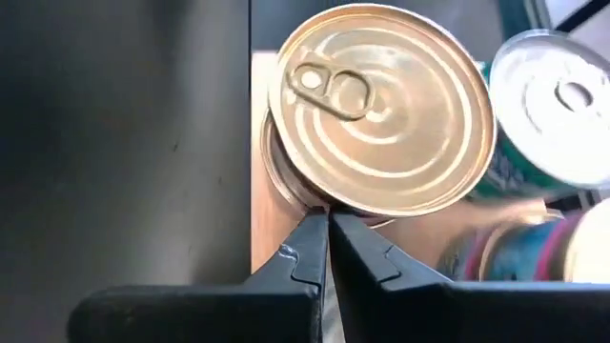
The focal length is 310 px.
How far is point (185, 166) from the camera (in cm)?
22.9
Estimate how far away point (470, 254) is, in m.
0.158
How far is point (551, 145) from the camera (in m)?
0.150
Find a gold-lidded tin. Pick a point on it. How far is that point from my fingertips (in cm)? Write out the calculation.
Where the fingertips would meet: pixel (333, 222), depth ≈ 10.9 cm
Gold-lidded tin: pixel (382, 109), depth ≈ 11.8 cm
Ahead = object depth − fingertip depth = 11.8 − 10.9 = 0.9 cm
Right of the fingertips ≈ 2.0 cm
Down from the fingertips ≈ -4.2 cm
Total distance = √(ahead² + right² + down²) = √(0.9² + 2.0² + (-4.2)²) = 4.7 cm
